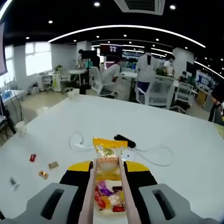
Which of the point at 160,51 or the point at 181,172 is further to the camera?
the point at 160,51

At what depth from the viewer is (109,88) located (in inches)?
77.01

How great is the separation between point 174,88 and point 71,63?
5936 mm

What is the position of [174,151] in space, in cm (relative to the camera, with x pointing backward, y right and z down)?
(-42.1, 33.7, 20.6)

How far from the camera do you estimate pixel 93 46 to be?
17.529 ft

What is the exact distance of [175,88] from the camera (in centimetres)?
226.0

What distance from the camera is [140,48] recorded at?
4856mm

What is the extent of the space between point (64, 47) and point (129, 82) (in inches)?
196.62

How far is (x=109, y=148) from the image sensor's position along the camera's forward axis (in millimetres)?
133

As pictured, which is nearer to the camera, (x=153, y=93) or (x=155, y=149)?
(x=155, y=149)

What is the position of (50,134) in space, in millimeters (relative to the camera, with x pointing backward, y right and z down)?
(-488, -361, 128)

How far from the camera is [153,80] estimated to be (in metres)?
1.318

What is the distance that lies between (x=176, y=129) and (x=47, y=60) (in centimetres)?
584.6

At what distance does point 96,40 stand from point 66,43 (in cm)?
187.1

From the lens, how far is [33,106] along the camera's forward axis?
2475mm

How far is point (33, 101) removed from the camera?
275.5 cm

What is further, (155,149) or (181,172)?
(155,149)
